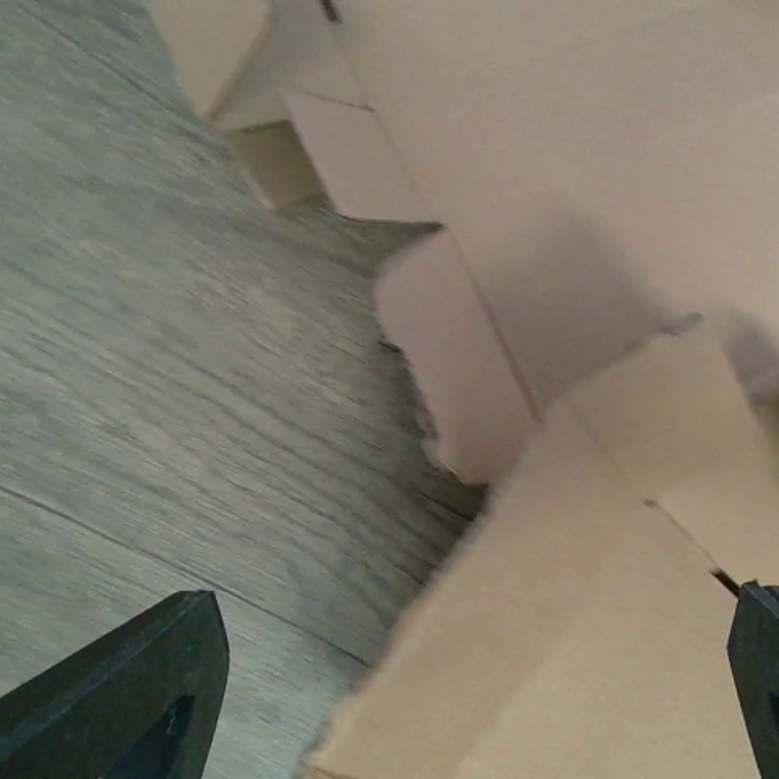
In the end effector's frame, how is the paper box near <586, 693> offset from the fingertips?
3.5 centimetres to the right; 10.1 centimetres down; 7.3 centimetres forward
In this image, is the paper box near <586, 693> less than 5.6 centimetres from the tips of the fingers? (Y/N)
N
